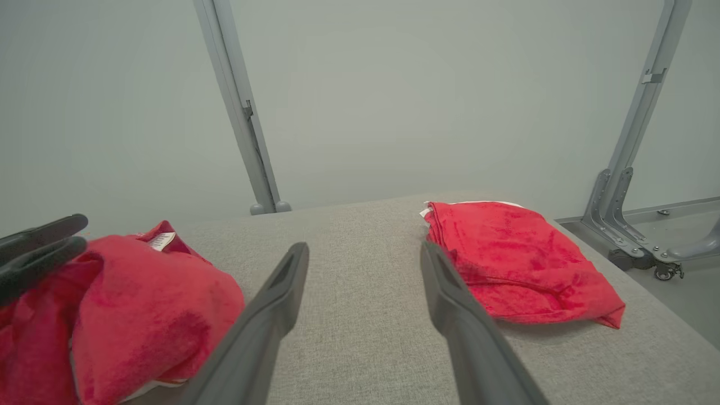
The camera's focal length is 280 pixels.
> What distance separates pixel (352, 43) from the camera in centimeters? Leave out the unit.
59.5
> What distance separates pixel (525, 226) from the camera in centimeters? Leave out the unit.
30.6
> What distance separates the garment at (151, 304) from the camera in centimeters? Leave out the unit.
15.5
